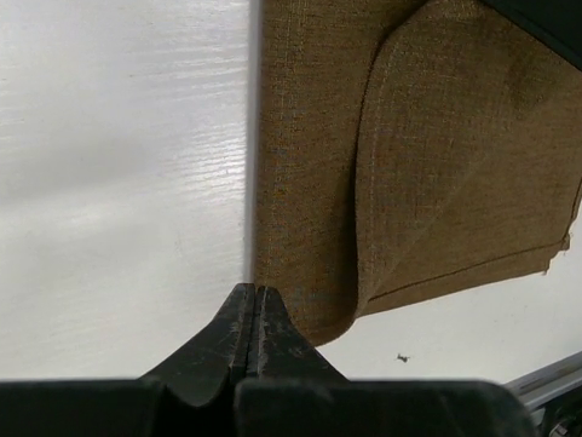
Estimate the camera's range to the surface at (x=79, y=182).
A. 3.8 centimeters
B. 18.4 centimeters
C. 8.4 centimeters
B. 18.4 centimeters
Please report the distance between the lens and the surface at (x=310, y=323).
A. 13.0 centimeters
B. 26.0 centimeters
B. 26.0 centimeters
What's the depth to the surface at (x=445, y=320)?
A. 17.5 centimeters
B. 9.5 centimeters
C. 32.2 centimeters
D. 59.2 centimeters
C. 32.2 centimeters
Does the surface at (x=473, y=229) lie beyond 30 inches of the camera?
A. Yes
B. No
B. No
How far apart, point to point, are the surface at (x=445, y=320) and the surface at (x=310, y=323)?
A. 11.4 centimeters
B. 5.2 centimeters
A. 11.4 centimeters
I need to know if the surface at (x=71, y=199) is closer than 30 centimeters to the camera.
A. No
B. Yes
B. Yes
